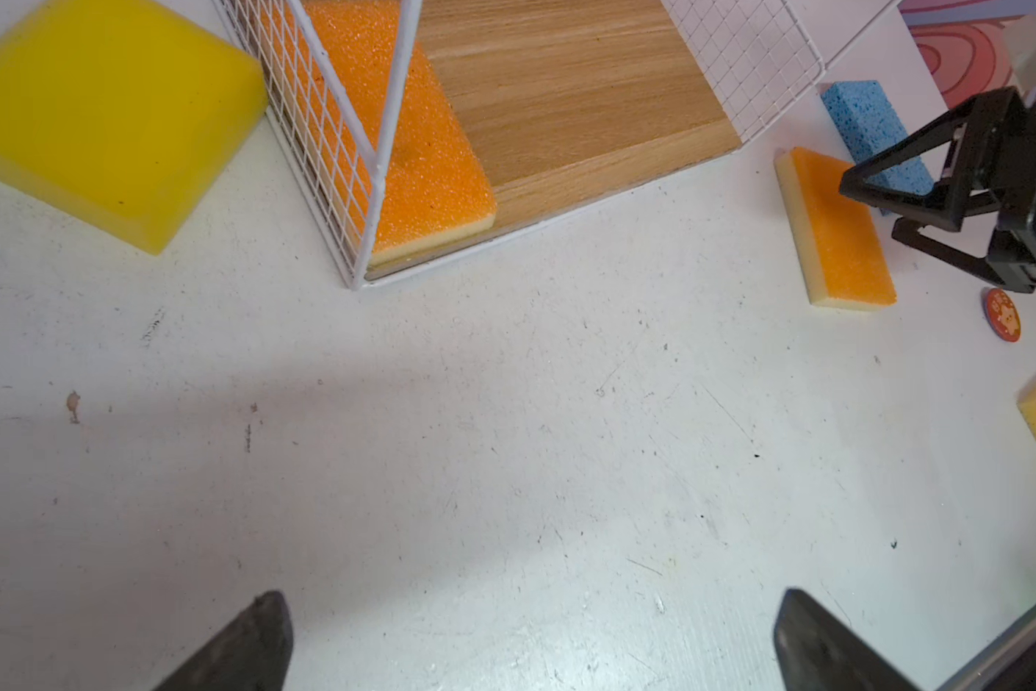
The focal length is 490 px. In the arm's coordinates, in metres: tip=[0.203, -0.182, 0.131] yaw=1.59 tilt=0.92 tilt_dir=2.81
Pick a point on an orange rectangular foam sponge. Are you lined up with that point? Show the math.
Orange rectangular foam sponge: at (832, 228)
Going straight down, the gripper lands at: (401, 589)
Error right in the picture ≈ 0.291 m
Error up in the picture ≈ 0.220 m
Picture right, in the arm's axes = (cos(yaw), sin(yaw)) = (cos(1.59), sin(1.59)) = (-0.019, 1.000)
Picture up, in the arm's axes = (-sin(yaw), cos(yaw)) = (-1.000, -0.019)
Move = error right × picture right + error up × picture up = 0.291 × (-0.019, 1.000) + 0.220 × (-1.000, -0.019) = (-0.226, 0.287) m
New position = tip + move = (0.203, -0.182) + (-0.226, 0.287) = (-0.023, 0.105) m
Distance to move = √((-0.226)² + 0.287²) = 0.365 m
Lined up (within 0.02 m)? 0.365 ≥ 0.02, so no
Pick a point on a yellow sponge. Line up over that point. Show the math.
Yellow sponge: at (108, 105)
Going straight down, the gripper lands at: (401, 589)
Error right in the picture ≈ -0.129 m
Error up in the picture ≈ 0.160 m
Picture right, in the arm's axes = (cos(yaw), sin(yaw)) = (cos(1.59), sin(1.59)) = (-0.019, 1.000)
Picture up, in the arm's axes = (-sin(yaw), cos(yaw)) = (-1.000, -0.019)
Move = error right × picture right + error up × picture up = -0.129 × (-0.019, 1.000) + 0.160 × (-1.000, -0.019) = (-0.158, -0.132) m
New position = tip + move = (0.203, -0.182) + (-0.158, -0.132) = (0.045, -0.314) m
Distance to move = √((-0.158)² + (-0.132)²) = 0.206 m
Lined up to begin with (within 0.02 m)? 0.206 ≥ 0.02, so no
